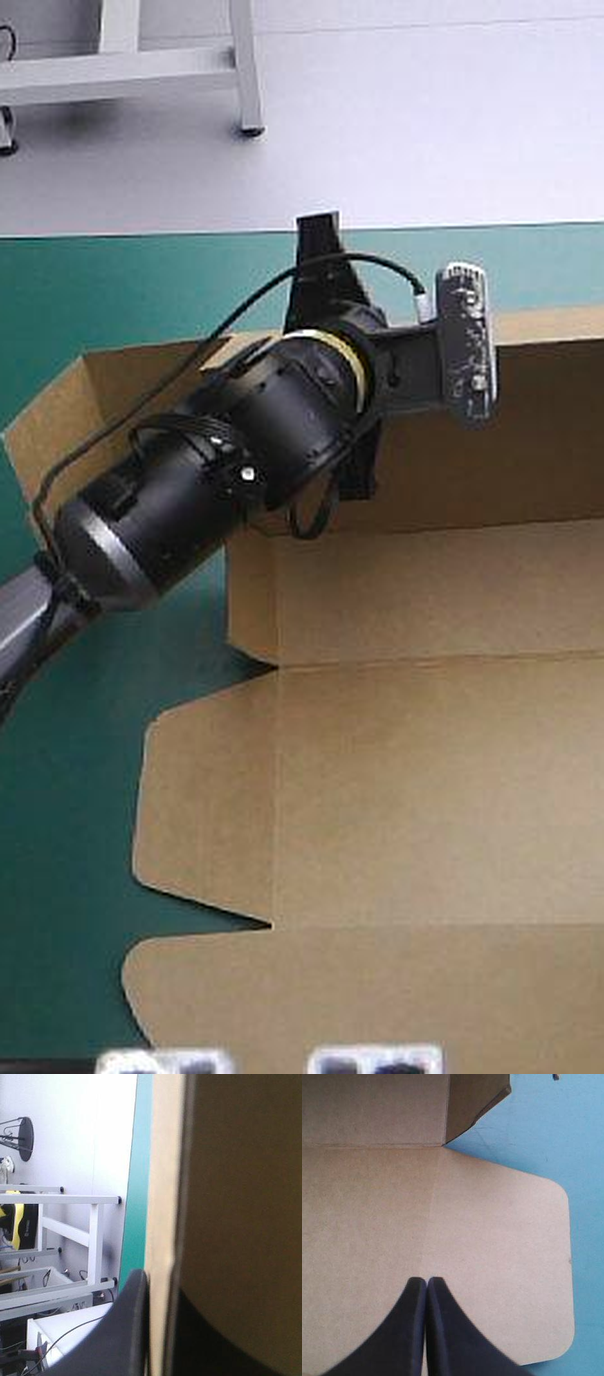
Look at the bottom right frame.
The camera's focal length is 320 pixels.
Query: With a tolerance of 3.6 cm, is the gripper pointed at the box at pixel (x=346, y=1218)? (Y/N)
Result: N
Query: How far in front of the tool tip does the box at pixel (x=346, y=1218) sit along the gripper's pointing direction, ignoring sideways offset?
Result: 148 mm
